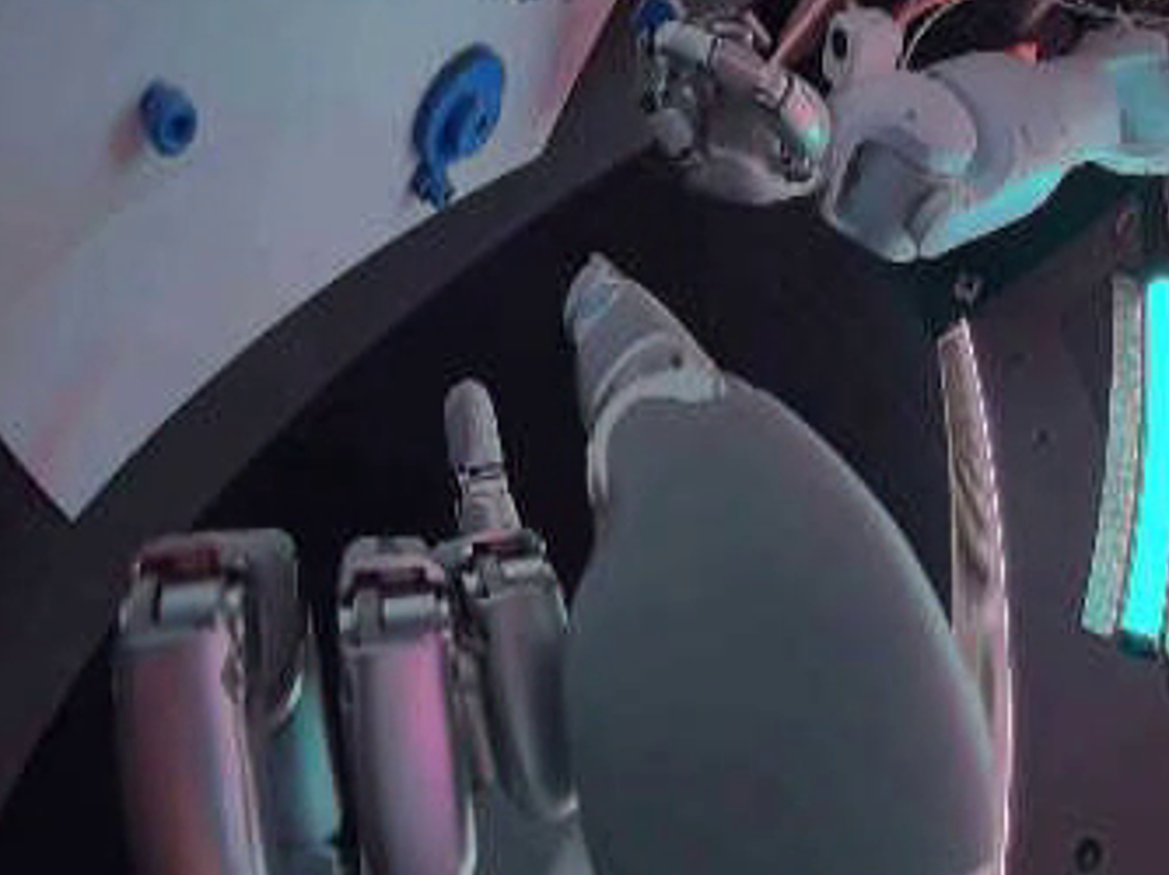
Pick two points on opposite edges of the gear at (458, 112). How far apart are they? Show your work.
Actual size ~ 7.4 cm
Edges: (416, 188), (492, 54)
Apparent size = sqrt((492 - 416)**2 + (188 - 54)**2) = 154 px
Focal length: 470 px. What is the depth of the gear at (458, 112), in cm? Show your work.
Distance = focal length * actual size / apparent size = 470 * 7.4 / 154 = 22.6 cm
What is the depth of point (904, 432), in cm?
157.9
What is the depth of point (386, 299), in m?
0.334
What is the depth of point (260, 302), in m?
0.187
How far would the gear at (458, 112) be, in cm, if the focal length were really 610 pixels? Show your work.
Distance = focal length * actual size / apparent size = 610 * 7.4 / 154 = 29.3 cm
